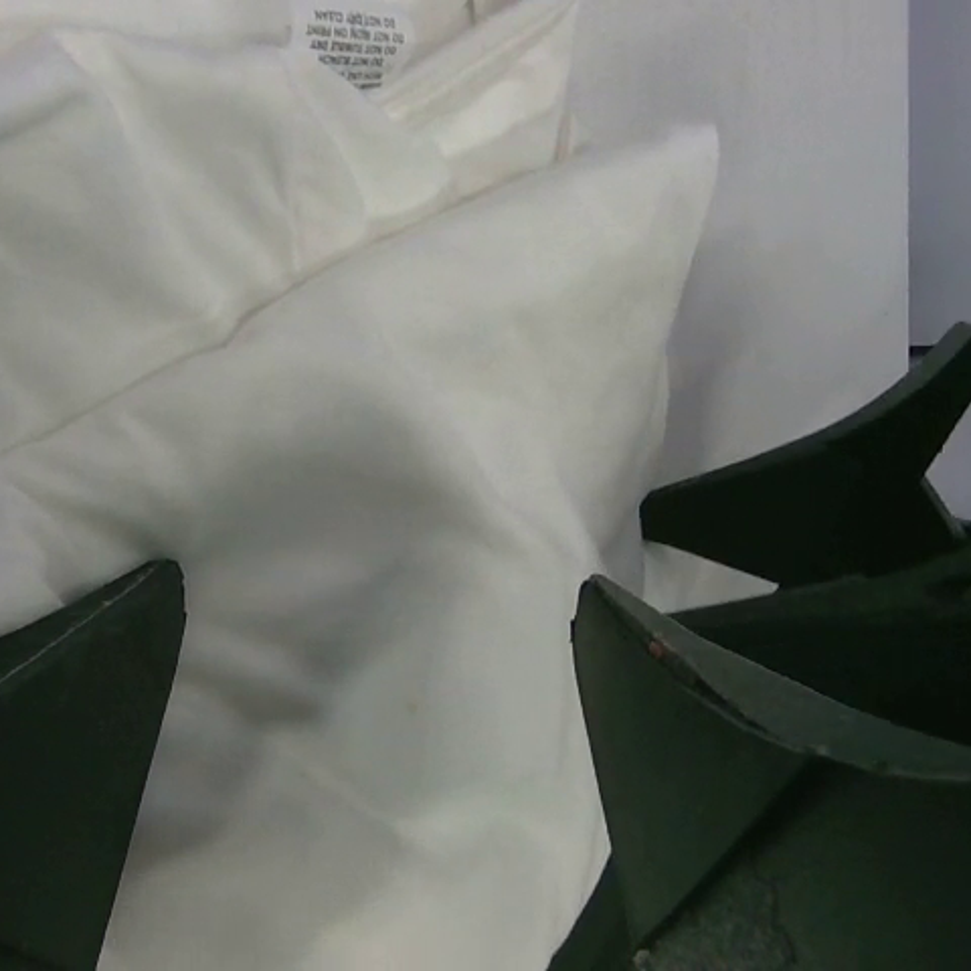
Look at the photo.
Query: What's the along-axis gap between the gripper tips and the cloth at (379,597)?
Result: approximately 14 mm
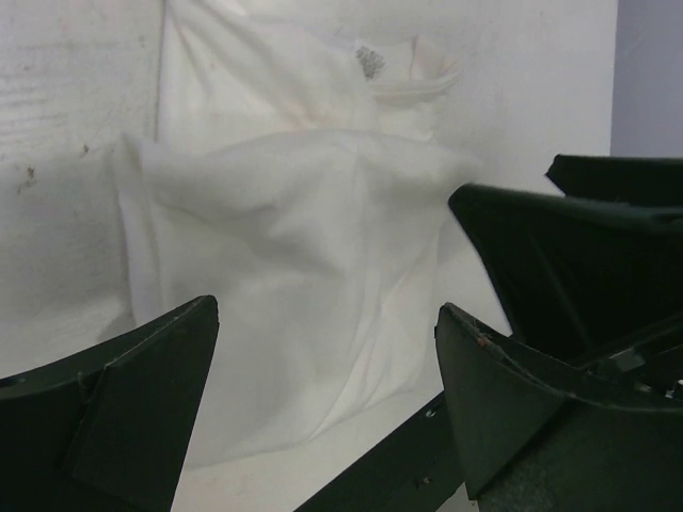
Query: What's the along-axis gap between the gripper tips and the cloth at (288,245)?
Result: approximately 54 mm
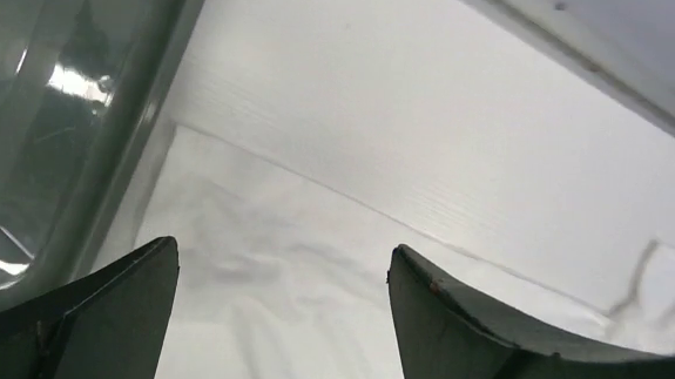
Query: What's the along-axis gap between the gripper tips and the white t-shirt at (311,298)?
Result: approximately 70 mm
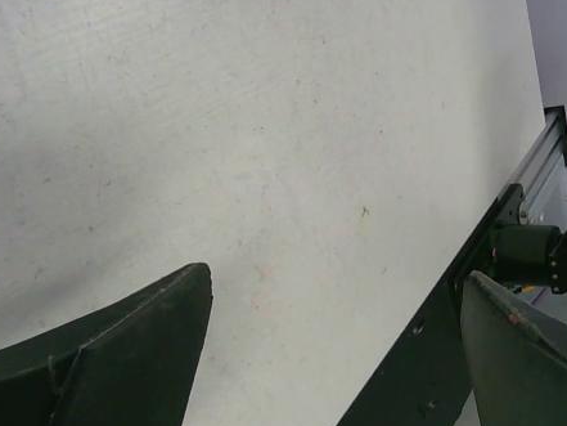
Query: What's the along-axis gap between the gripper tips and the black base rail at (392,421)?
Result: approximately 43 mm
